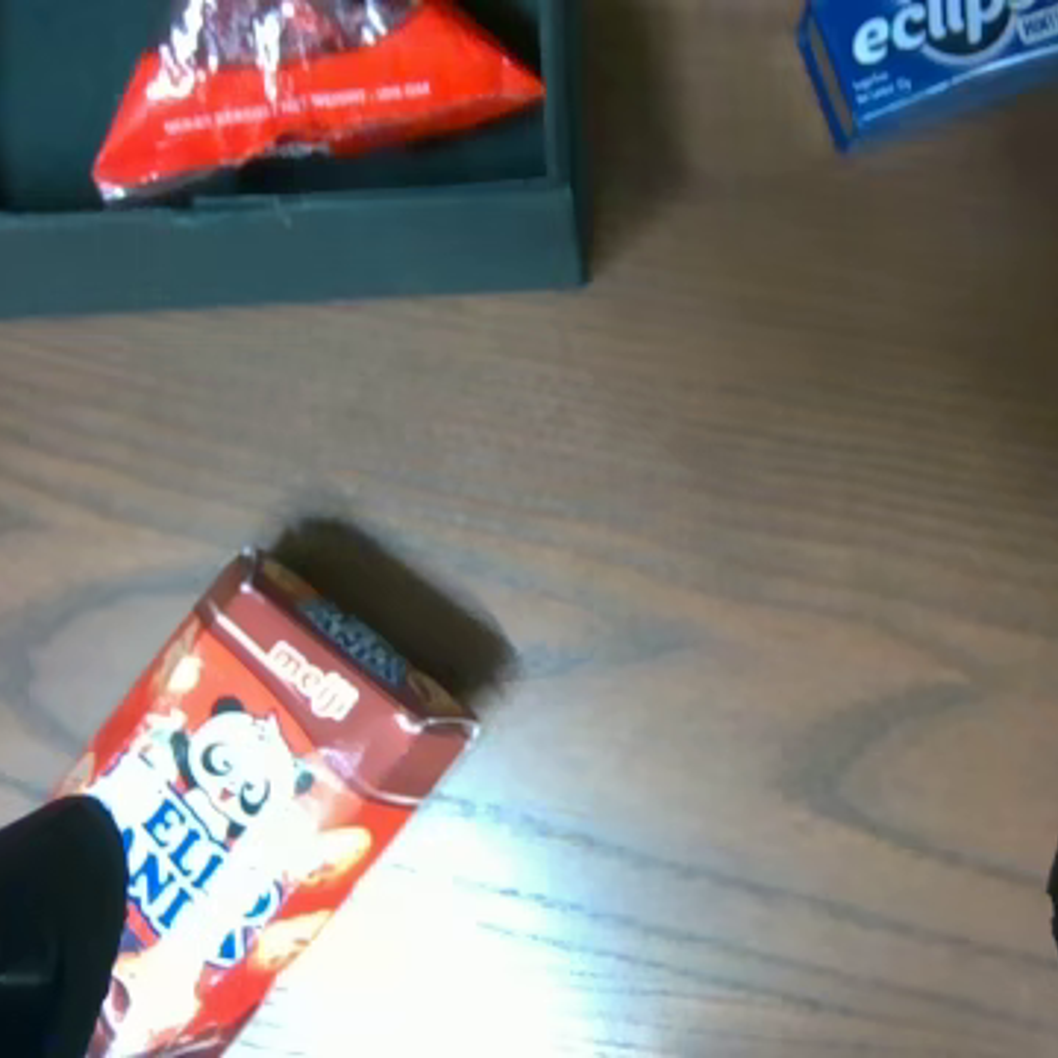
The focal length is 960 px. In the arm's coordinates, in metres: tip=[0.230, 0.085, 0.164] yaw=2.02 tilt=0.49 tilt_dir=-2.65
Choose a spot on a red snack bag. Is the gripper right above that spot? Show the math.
Red snack bag: at (277, 745)
Spot straight below the gripper: (603, 687)
Error right in the picture ≈ -0.078 m
Error up in the picture ≈ -0.010 m
Picture right, in the arm's axes = (cos(yaw), sin(yaw)) = (cos(2.02), sin(2.02)) = (-0.434, 0.901)
Picture up, in the arm's axes = (-sin(yaw), cos(yaw)) = (-0.901, -0.434)
Move = error right × picture right + error up × picture up = -0.078 × (-0.434, 0.901) + (-0.010) × (-0.901, -0.434) = (0.043, -0.066) m
Goal = tip + move = (0.230, 0.085) + (0.043, -0.066) = (0.273, 0.019) m
Distance to move = √(0.043² + (-0.066)²) = 0.079 m
Lined up (within 0.02 m)? 0.079 ≥ 0.02, so no
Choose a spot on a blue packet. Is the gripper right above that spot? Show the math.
Blue packet: at (909, 60)
Spot straight below the gripper: (603, 687)
Error right in the picture ≈ 0.079 m
Error up in the picture ≈ 0.166 m
Picture right, in the arm's axes = (cos(yaw), sin(yaw)) = (cos(2.02), sin(2.02)) = (-0.434, 0.901)
Picture up, in the arm's axes = (-sin(yaw), cos(yaw)) = (-0.901, -0.434)
Move = error right × picture right + error up × picture up = 0.079 × (-0.434, 0.901) + 0.166 × (-0.901, -0.434) = (-0.184, -0.001) m
Goal = tip + move = (0.230, 0.085) + (-0.184, -0.001) = (0.046, 0.084) m
Distance to move = √((-0.184)² + (-0.001)²) = 0.184 m
Lined up (within 0.02 m)? 0.184 ≥ 0.02, so no
